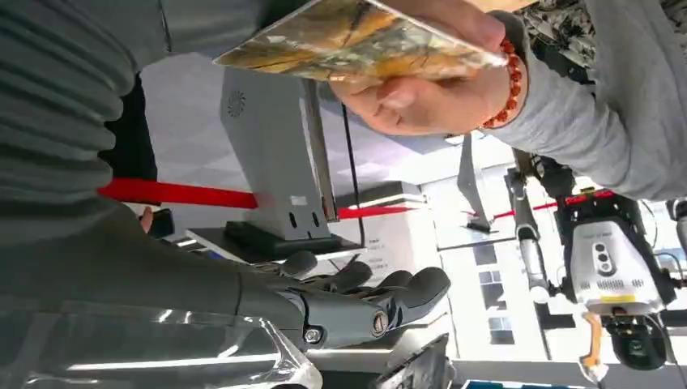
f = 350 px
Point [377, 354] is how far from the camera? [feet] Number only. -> 18.9
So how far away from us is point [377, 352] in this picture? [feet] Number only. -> 19.0
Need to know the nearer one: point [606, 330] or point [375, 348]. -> point [606, 330]
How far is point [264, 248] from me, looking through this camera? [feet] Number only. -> 3.3
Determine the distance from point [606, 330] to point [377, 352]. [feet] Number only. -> 15.3
